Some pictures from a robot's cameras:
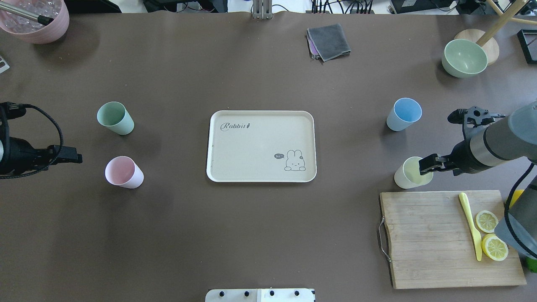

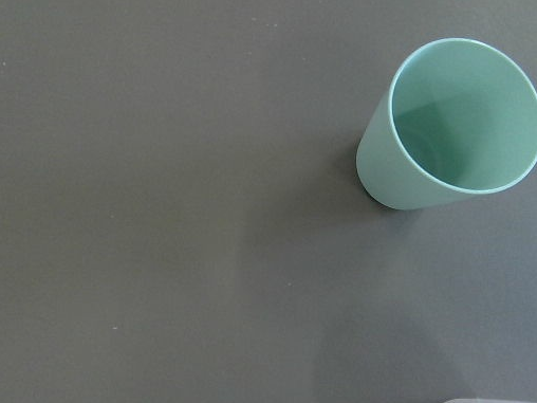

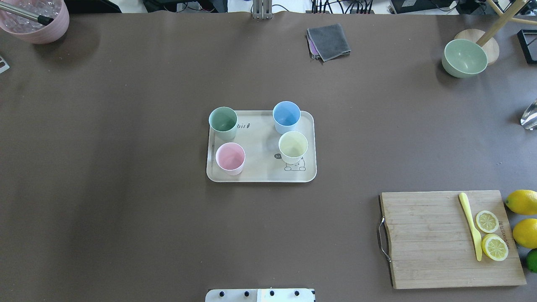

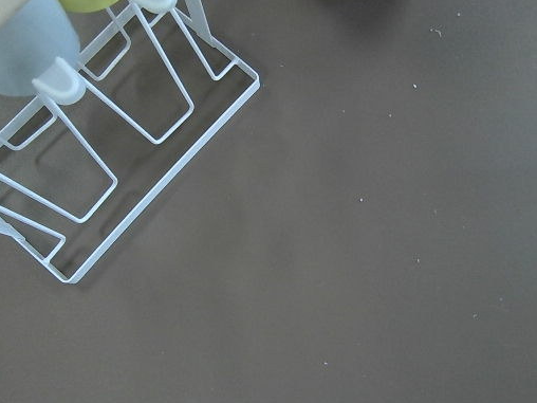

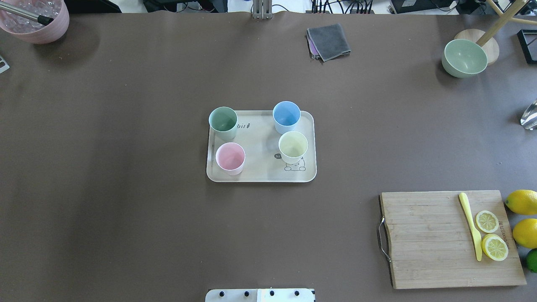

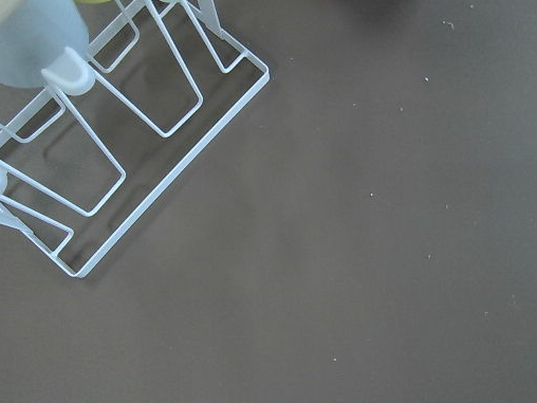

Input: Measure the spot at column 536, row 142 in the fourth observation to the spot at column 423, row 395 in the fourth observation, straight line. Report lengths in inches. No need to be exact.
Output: Best guess: 9 in.
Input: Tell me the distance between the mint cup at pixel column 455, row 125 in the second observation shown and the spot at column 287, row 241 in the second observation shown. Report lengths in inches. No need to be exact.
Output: About 5 in, straight-line.
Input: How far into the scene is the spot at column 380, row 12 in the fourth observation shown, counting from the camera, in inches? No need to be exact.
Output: Estimated at 17 in.
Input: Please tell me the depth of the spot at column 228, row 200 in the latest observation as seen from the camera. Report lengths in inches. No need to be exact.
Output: 16 in.
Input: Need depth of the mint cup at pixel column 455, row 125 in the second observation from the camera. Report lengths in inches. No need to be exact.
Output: I'd estimate 11 in.
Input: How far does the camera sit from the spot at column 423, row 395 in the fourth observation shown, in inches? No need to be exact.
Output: The camera is 14 in from the spot at column 423, row 395 in the fourth observation shown.
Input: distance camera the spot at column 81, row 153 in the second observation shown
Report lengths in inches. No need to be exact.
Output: The camera is 11 in from the spot at column 81, row 153 in the second observation shown.
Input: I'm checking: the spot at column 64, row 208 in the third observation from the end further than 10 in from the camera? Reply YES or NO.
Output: YES.
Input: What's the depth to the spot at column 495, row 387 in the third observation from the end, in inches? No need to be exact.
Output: I'd say 14 in.
